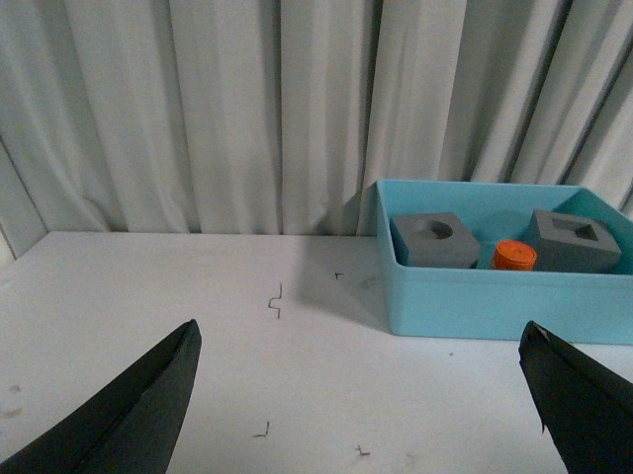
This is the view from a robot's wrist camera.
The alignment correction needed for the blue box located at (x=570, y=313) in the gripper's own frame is 0.27 m right and 0.21 m down.
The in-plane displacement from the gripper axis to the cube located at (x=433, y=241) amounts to 0.14 m right and 0.17 m down.
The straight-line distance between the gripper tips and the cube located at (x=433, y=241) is 0.41 m.
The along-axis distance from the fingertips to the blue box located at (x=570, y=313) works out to 0.25 m.
